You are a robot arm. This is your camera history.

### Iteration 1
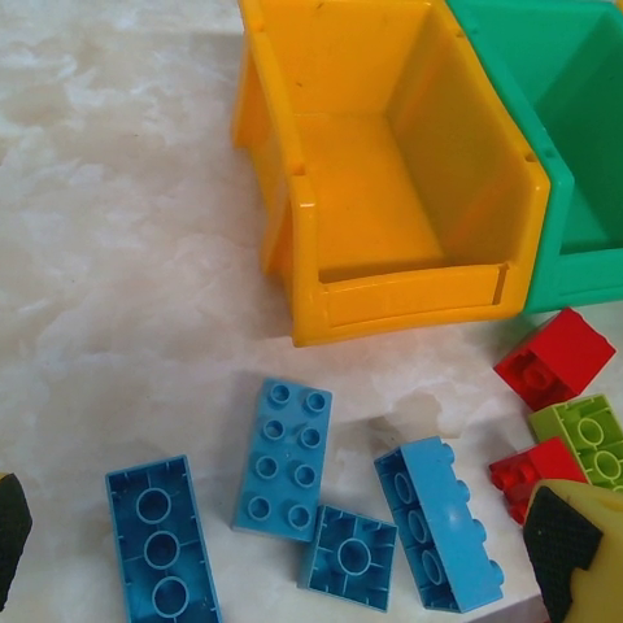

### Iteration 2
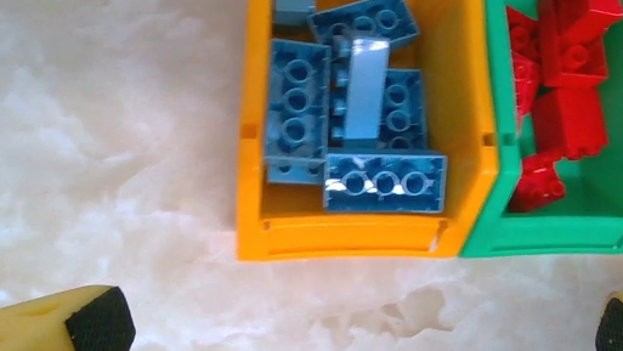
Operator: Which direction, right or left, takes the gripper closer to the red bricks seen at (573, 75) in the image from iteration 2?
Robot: right
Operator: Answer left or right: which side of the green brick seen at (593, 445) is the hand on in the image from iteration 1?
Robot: left
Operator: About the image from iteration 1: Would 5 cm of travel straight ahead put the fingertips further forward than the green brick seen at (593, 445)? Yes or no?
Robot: no
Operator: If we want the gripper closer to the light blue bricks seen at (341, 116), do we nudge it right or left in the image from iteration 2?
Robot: left
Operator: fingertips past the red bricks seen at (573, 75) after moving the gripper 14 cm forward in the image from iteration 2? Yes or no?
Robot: no
